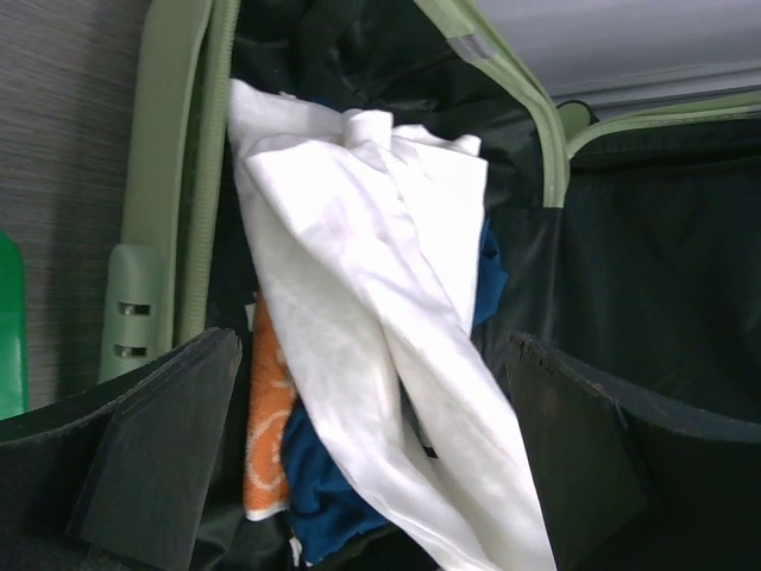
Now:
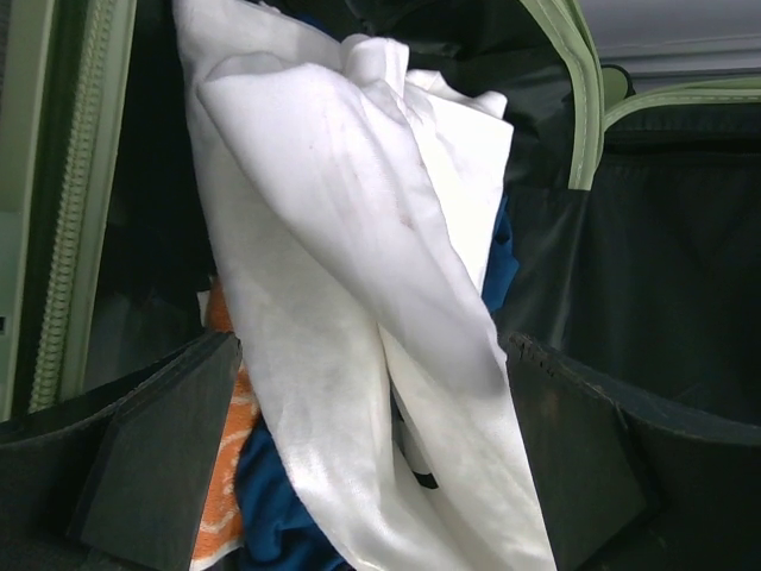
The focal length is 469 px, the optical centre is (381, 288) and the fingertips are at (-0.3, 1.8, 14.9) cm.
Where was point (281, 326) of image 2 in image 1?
[305, 319]
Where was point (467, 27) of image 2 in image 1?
[440, 88]
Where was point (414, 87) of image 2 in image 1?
[400, 139]
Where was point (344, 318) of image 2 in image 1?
[352, 312]
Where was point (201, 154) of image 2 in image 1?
[246, 203]
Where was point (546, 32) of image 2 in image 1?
[503, 86]
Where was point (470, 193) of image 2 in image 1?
[454, 217]
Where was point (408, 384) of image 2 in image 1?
[400, 361]
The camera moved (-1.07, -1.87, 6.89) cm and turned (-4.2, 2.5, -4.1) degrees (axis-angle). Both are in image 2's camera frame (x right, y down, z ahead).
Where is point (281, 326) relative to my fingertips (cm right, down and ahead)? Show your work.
Match in image 1: (305, 319)
Lens distortion: small
Without the rotation = (305, 319) rotated by (4.2, -2.5, 4.1) degrees = (283, 278)
Shift in y = 278 − 326 = -48 px
Pixels from centre = 278 − 288 = -10 px
Depth = (focal length × move down − pixels from centre × move ahead) / shift = (469 × (-1.87) − (-10) × 6.89) / (-48) = (-877.03 − (-68.9)) / (-48) = -808.13 / (-48) = 16.8 cm
Right of the camera = (x − centre x) × depth / focal length = (281 − 381) × 16.8 / 469 = -3.6 cm
Down from the camera = (y − centre y) × depth / focal length = (326 − 288) × 16.8 / 469 = 1.4 cm
From the fingertips = (right, down, depth) − fingertips = (-3.6, 1.4, 16.8) − (-0.3, 1.8, 14.9) = (-3.3, -0.4, 1.9) cm
Is that point where the fingertips would close? no
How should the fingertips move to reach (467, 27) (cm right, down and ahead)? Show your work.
Match in image 1: (440, 88)
Lens distortion: small
Without the rotation = (440, 88) rotated by (4.2, -2.5, 4.1) degrees = (437, 51)
Shift in x = 437 − 467 = -30 px
Pixels from centre = 437 − 381 = 56 px
Depth = (focal length × move right − pixels from centre × move ahead) / shift = (469 × (-1.07) − 56 × 6.89) / (-30) = (-501.83 − 385.84) / (-30) = -887.67 / (-30) = 29.6 cm
Right of the camera = (x − centre x) × depth / focal length = (467 − 381) × 29.6 / 469 = 5.4 cm
Down from the camera = (y − centre y) × depth / focal length = (27 − 288) × 29.6 / 469 = -16.5 cm
From the fingertips = (right, down, depth) − fingertips = (5.4, -16.5, 29.6) − (-0.3, 1.8, 14.9) = (5.7, -18.3, 14.7) cm
Is that point where the fingertips would close? no
